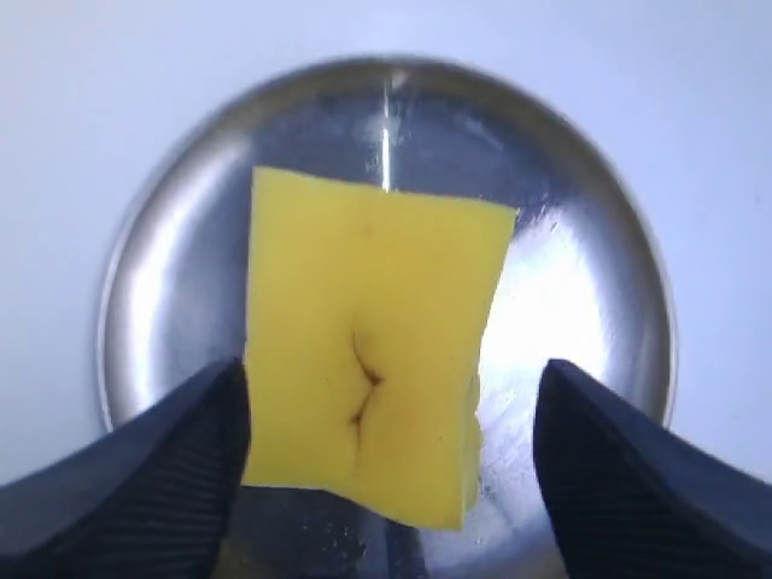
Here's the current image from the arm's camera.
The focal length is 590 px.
### left or right of the gripper, the plate at pixel column 158, row 278?
I'd say left.

### Would moving the gripper 0.28 m in its pointing direction leave it still before the plate at pixel column 158, row 278? (yes/no)
No

### What lateral offset do the fingertips have to make up to be aligned with the sponge at pixel column 363, row 327?
Around 0.009 m left.

### The sponge at pixel column 363, row 327: still ahead of the fingertips after they advance 0.2 m in the direction they face? (yes/no)
No

